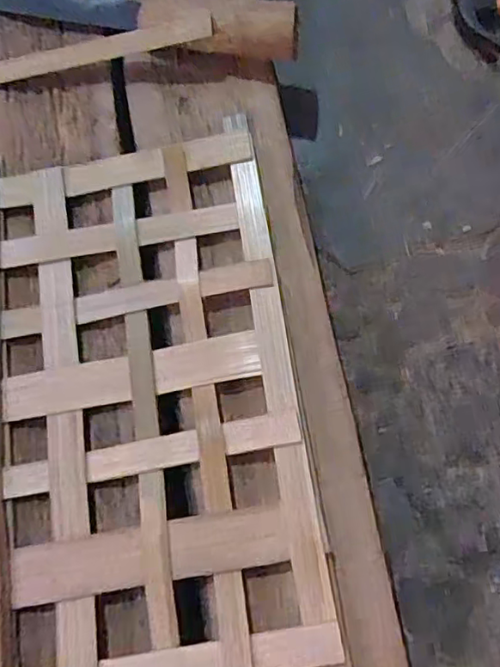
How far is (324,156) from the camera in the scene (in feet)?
1.59

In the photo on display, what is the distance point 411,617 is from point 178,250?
0.996 ft

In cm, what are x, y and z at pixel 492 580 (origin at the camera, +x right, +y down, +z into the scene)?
(17.3, 16.9, 42.3)

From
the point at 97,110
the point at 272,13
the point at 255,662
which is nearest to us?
the point at 255,662

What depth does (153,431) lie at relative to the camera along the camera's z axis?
401 mm

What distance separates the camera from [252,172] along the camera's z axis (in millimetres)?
418

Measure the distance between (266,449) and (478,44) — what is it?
1.317 ft

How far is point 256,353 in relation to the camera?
0.40 m

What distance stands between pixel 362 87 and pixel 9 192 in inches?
12.23

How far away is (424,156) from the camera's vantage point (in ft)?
1.54

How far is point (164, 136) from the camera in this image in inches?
17.71

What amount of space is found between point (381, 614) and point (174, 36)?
16.90 inches

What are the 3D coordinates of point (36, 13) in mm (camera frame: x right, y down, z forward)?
(-182, -274, 465)

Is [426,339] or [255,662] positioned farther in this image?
[426,339]

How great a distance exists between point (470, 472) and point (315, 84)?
350mm

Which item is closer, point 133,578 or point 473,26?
point 133,578

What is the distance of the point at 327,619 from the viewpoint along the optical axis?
1.191 ft

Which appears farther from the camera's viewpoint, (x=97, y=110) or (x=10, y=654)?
(x=97, y=110)

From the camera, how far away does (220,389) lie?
397mm

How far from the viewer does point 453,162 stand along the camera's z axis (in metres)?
0.47

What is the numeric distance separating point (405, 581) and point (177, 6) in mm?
465

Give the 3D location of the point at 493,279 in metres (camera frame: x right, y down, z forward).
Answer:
(0.198, -0.045, 0.446)

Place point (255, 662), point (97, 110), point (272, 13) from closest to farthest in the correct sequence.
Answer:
point (255, 662) → point (272, 13) → point (97, 110)
